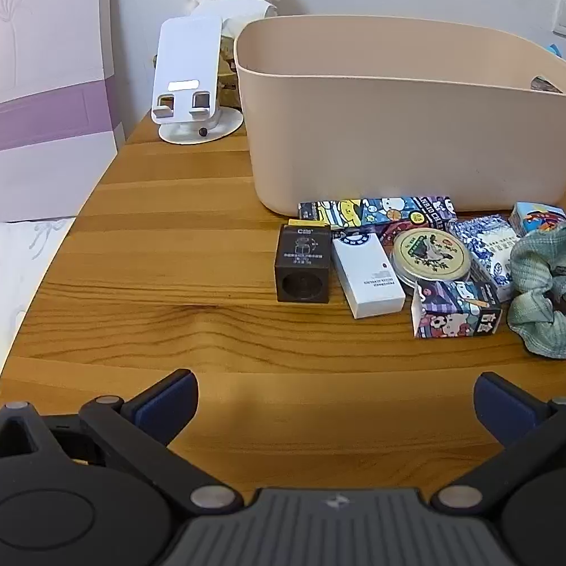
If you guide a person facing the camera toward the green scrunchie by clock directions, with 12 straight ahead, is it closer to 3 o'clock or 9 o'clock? 9 o'clock
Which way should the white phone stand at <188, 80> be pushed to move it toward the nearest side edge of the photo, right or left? left
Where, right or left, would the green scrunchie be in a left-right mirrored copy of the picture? left
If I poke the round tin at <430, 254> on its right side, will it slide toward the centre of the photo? yes
